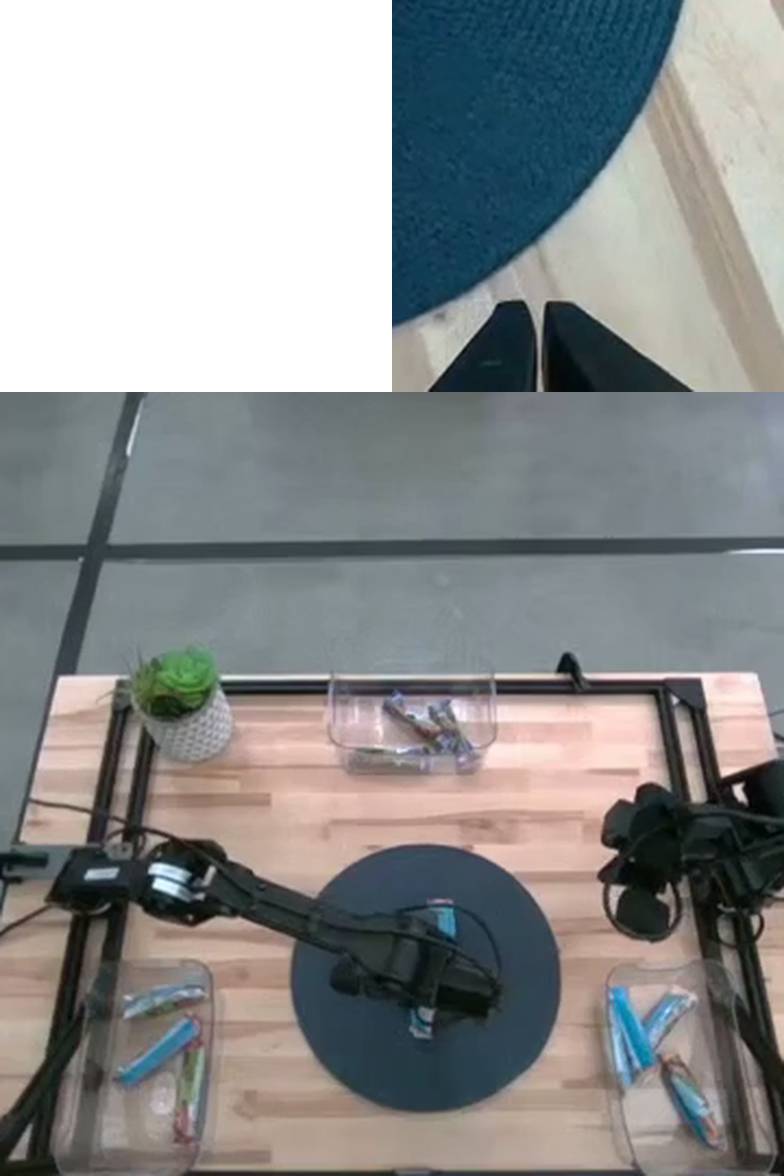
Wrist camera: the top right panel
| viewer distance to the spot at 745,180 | 30.5 cm. |
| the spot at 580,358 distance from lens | 8.6 cm. |
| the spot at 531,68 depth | 31.0 cm. |
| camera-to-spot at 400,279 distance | 29.7 cm. |
